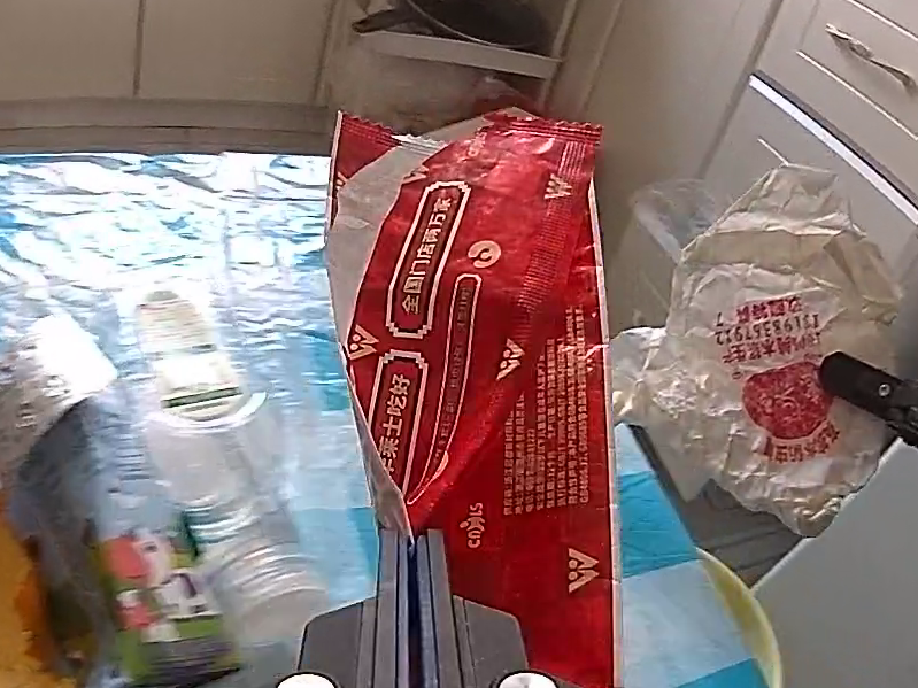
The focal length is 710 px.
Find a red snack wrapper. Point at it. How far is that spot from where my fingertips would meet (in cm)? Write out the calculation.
Where the fingertips would meet: at (395, 557), depth ~ 13.1 cm
Red snack wrapper: at (462, 255), depth ~ 14.9 cm
Forward = object depth - fingertip depth = 14.9 - 13.1 = 1.8 cm
Right of the fingertips ~ 1.4 cm
Down from the fingertips ~ -6.0 cm
Distance = sqrt(forward**2 + right**2 + down**2) = sqrt(1.8**2 + 1.4**2 + (-6.0)**2) = 6.4 cm
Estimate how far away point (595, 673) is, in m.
0.114
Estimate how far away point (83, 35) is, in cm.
113.7
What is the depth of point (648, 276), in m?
0.879
